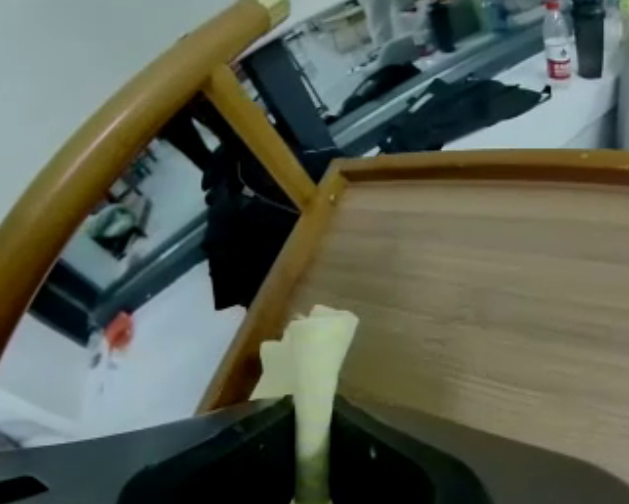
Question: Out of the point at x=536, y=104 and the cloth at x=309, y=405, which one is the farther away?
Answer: point at x=536, y=104

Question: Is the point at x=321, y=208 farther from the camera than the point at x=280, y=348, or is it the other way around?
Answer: point at x=321, y=208

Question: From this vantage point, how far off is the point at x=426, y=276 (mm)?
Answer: 141

